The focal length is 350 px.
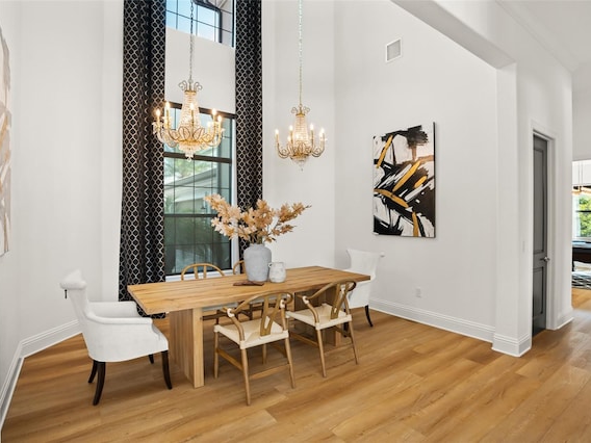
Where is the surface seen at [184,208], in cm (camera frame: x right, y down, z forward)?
(-159, -19, 502)

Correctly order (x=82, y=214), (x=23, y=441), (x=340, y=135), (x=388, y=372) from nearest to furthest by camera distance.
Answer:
1. (x=23, y=441)
2. (x=388, y=372)
3. (x=82, y=214)
4. (x=340, y=135)

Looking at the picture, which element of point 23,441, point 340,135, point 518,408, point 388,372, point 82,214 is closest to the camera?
point 23,441

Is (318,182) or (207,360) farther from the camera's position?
(318,182)

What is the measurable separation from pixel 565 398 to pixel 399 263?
2278 millimetres

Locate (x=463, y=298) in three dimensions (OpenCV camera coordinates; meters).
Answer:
(1.90, 0.87, 3.95)

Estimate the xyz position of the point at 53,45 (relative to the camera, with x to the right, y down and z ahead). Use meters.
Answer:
(-2.52, -1.83, 3.64)

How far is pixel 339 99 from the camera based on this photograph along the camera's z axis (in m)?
5.57

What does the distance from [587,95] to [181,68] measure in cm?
620

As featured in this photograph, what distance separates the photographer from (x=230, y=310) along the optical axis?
2615mm

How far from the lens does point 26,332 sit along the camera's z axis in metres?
3.36

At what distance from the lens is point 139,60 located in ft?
14.2

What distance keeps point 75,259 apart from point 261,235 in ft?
7.38

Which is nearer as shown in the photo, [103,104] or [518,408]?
[518,408]

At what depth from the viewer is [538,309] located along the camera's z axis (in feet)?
13.3

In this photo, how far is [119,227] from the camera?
428 cm

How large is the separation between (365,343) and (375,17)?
4377mm

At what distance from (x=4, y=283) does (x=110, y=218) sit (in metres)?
1.53

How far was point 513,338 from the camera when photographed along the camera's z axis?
3.37 metres

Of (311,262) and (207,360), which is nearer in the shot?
(207,360)

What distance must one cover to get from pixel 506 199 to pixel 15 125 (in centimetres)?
466

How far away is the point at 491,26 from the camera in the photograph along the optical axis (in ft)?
9.84

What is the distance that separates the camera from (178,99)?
480 centimetres
